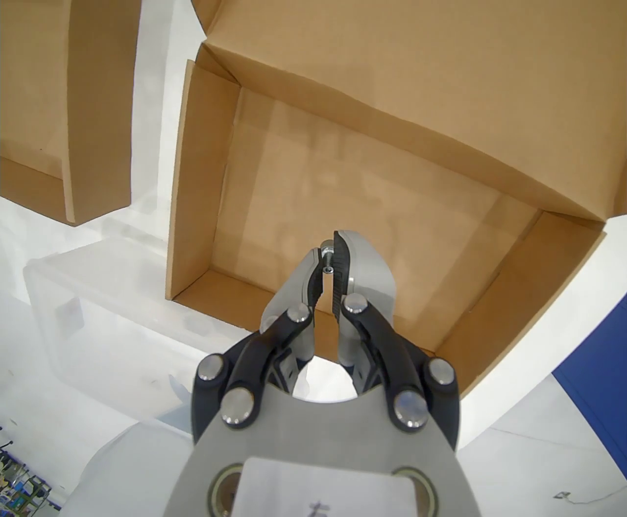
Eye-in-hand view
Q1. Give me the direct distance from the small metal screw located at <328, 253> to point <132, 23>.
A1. Roughly 272 millimetres.

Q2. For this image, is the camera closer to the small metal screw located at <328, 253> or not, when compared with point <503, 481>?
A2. Yes.

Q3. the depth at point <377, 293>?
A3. Roughly 101 millimetres.

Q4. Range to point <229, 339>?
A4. Roughly 210 millimetres.

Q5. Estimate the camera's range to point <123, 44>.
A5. Roughly 180 millimetres.

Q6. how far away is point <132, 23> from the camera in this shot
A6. Roughly 179 millimetres.

